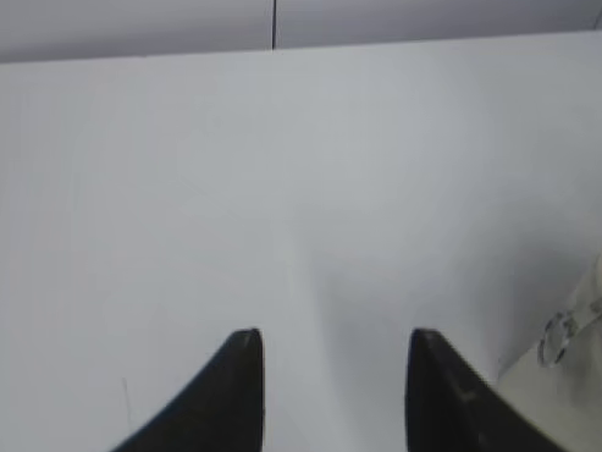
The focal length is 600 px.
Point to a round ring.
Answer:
(557, 339)

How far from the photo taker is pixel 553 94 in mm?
550

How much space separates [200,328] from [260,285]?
0.160 feet

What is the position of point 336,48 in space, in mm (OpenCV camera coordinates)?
(34, -169, 568)

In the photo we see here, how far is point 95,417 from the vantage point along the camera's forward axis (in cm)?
35.2

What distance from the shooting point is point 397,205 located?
459mm

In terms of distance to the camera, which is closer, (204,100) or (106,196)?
(106,196)

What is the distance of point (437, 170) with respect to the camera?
1.588ft

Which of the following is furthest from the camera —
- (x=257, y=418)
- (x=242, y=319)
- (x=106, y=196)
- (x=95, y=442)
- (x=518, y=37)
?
(x=518, y=37)

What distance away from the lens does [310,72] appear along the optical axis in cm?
54.4

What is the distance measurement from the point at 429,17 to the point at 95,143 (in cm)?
37.9

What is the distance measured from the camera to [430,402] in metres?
0.10

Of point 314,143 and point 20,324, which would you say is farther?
point 314,143

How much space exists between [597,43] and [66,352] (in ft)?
1.85

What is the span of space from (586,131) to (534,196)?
0.10m

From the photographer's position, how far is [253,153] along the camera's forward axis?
0.48 meters

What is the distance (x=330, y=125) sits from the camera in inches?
19.90

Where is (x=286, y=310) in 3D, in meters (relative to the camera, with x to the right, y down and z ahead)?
(-0.010, 0.056, 0.399)
